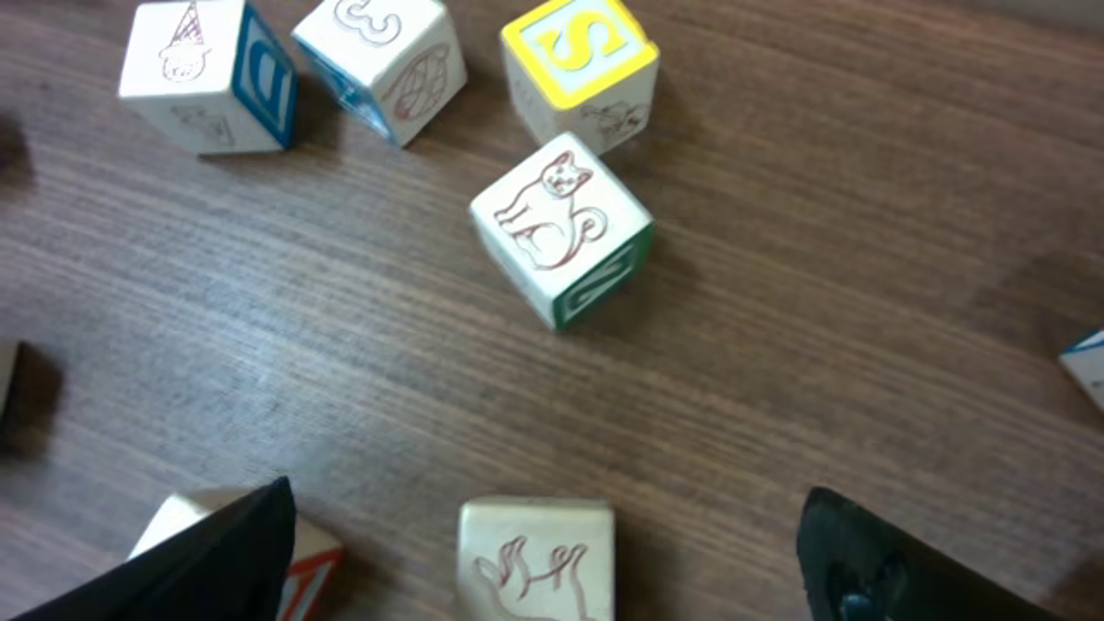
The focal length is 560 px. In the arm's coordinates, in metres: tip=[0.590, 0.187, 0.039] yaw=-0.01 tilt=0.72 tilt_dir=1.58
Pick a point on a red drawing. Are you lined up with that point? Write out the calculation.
Red drawing: at (549, 226)
Going straight down, the gripper lands at: (547, 509)
Gap right in the image ≈ 0.000 m
Gap up in the image ≈ 0.061 m
Image right, in the arm's axes = (cos(yaw), sin(yaw)) = (cos(-0.01), sin(-0.01)) = (1.000, -0.010)
Image up, in the arm's axes = (-sin(yaw), cos(yaw)) = (0.010, 1.000)
Move = gap right · image right + gap up · image up = 0.000 · (1.000, -0.010) + 0.061 · (0.010, 1.000) = (0.001, 0.061) m
Goal = tip + move = (0.590, 0.187) + (0.001, 0.061) = (0.591, 0.248) m
Length of the move = √(0.001² + 0.061²) = 0.061 m
Lined up (within 0.02 m)? 0.061 ≥ 0.02, so no
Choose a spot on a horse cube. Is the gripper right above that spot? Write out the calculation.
Horse cube: at (382, 45)
Going straight down, the gripper lands at: (547, 509)
Gap right in the image ≈ -0.044 m
Gap up in the image ≈ 0.114 m
Image right, in the arm's axes = (cos(yaw), sin(yaw)) = (cos(-0.01), sin(-0.01)) = (1.000, -0.010)
Image up, in the arm's axes = (-sin(yaw), cos(yaw)) = (0.010, 1.000)
Move = gap right · image right + gap up · image up = -0.044 · (1.000, -0.010) + 0.114 · (0.010, 1.000) = (-0.043, 0.114) m
Goal = tip + move = (0.590, 0.187) + (-0.043, 0.114) = (0.547, 0.301) m
Length of the move = √((-0.043)² + 0.114²) = 0.122 m
Lined up (within 0.02 m)? 0.122 ≥ 0.02, so no
